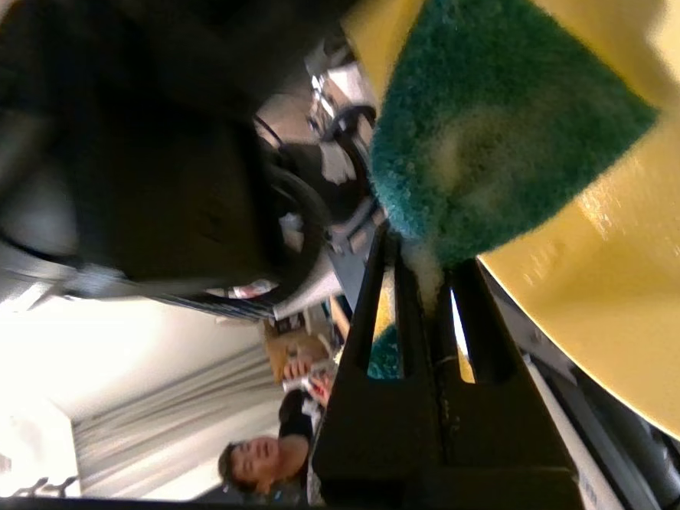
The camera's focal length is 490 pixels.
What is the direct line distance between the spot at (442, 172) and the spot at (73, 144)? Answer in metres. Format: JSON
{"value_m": 0.080}
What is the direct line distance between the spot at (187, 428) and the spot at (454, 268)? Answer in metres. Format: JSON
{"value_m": 4.876}
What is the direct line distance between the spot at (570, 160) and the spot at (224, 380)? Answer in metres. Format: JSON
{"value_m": 4.993}
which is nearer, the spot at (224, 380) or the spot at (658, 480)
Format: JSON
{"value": "spot at (658, 480)"}
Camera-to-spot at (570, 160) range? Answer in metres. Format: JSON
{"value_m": 0.099}
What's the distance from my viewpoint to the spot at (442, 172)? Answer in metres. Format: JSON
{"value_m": 0.100}
